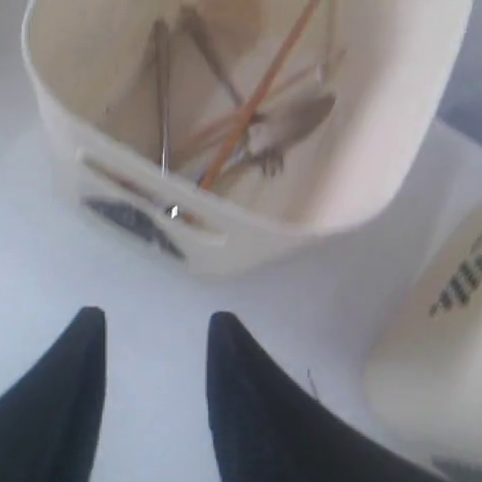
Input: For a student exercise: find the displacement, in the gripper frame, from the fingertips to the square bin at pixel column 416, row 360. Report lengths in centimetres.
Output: 14.4 right, 10.3 down, 14.3 forward
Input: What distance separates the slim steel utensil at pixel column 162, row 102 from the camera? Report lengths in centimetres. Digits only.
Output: 37.2
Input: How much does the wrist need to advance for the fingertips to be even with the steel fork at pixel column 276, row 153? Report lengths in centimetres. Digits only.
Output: 26.7
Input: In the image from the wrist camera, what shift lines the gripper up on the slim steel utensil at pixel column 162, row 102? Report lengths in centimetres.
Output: 0.0 left, 2.6 up
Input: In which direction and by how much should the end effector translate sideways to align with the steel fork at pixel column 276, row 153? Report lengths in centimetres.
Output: 8.4 right
